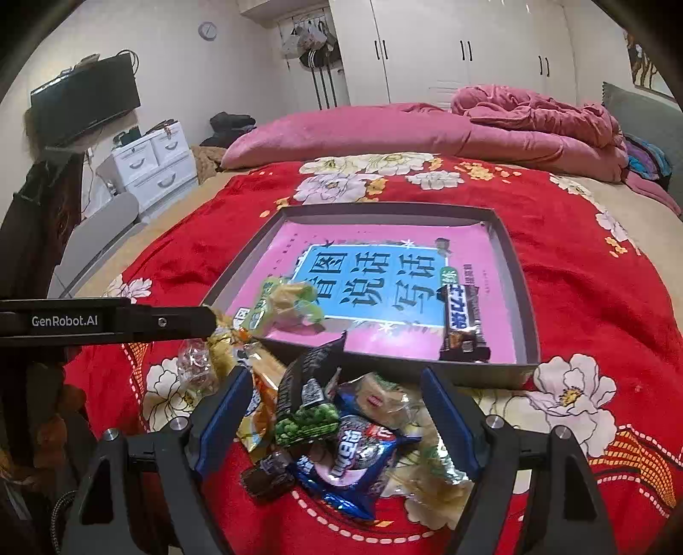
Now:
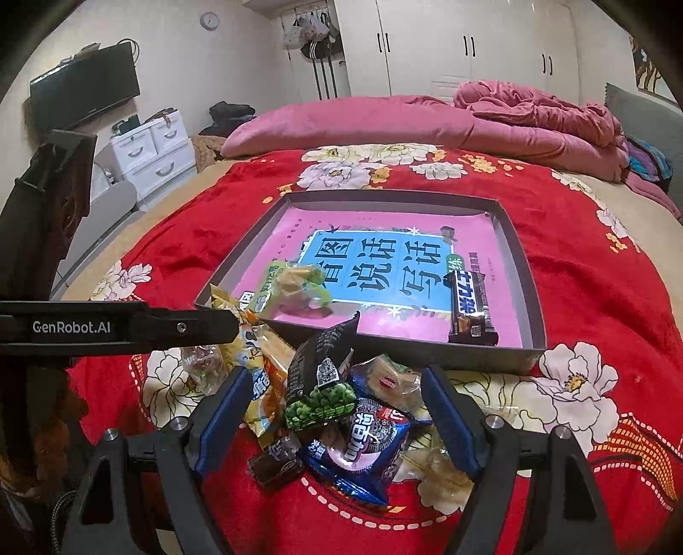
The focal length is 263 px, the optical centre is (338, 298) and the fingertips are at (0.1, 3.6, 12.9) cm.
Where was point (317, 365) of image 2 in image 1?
[303, 385]
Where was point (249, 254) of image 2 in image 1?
[246, 269]
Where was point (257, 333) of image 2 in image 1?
[249, 351]
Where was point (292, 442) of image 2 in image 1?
[283, 457]
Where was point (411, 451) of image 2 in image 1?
[398, 468]
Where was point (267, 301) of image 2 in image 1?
[261, 318]
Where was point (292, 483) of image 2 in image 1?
[283, 495]
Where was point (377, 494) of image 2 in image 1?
[363, 509]
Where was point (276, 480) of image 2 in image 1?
[268, 492]
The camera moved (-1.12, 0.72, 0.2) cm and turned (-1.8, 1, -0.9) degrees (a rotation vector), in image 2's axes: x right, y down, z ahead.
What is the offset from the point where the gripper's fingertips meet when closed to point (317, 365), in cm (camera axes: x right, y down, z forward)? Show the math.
Match in image 1: (303, 385)
Lens distortion: small
Corrected for the turn = (303, 385) rotated by (1.8, -1, 0.9) degrees = (297, 376)
Shift in x = 297 - 317 = -20 px
Pixels from centre = 297 - 338 = -41 px
Depth = (focal length * move right - pixels from centre * move ahead) / shift = (263 * (-1.12) - (-41) * 0.2) / (-20) = (-294.56 - (-8.2)) / (-20) = -286.36 / (-20) = 14.3 cm
Right of the camera = (x - centre x) * depth / focal length = (317 - 338) * 14.3 / 263 = -1.1 cm
Down from the camera = (y - centre y) * depth / focal length = (365 - 298) * 14.3 / 263 = 3.6 cm
Offset = (right, down, depth) - fingertips = (-1.1, 3.6, 14.3) - (0.1, 3.6, 12.9) = (-1.2, 0.0, 1.4) cm
Would the fingertips close on that exact spot? maybe
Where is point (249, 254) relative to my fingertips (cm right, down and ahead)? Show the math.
Match in image 1: (246, 269)
Lens distortion: small
Corrected for the turn = (246, 269) rotated by (1.8, -1, 0.9) degrees = (241, 259)
Shift in x = 241 - 249 = -8 px, too small to triangulate
Depth by eye ≈ 30.1 cm
Right of the camera ≈ -10.7 cm
Down from the camera ≈ -5.4 cm
Offset = (right, down, depth) - fingertips = (-10.7, -5.4, 30.1) - (0.1, 3.6, 12.9) = (-10.8, -9.0, 17.2) cm
Would the fingertips close on that exact spot? no
